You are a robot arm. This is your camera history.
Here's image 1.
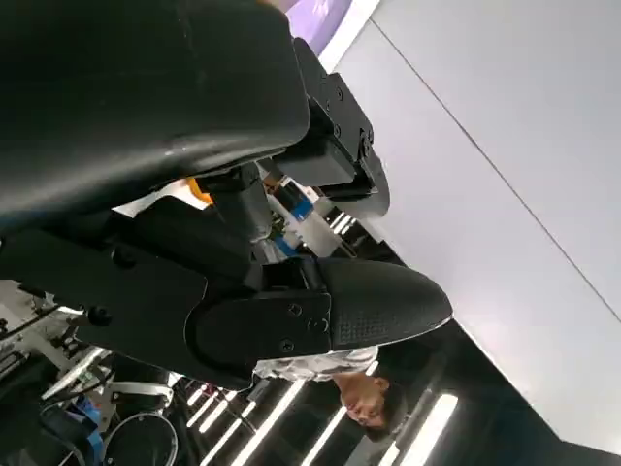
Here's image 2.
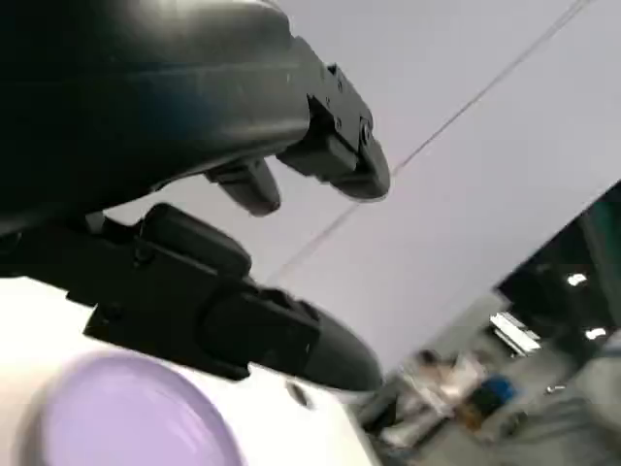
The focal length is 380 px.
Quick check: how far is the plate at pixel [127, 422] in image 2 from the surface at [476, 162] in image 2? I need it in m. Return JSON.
{"value_m": 0.59}

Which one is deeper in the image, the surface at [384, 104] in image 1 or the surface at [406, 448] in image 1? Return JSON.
{"value": "surface at [406, 448] in image 1"}

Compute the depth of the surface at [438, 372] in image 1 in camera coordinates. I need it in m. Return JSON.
{"value_m": 2.77}

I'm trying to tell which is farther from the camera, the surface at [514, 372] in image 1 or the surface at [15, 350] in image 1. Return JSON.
{"value": "surface at [15, 350] in image 1"}

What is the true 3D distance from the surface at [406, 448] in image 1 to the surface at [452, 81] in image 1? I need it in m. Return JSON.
{"value_m": 2.67}

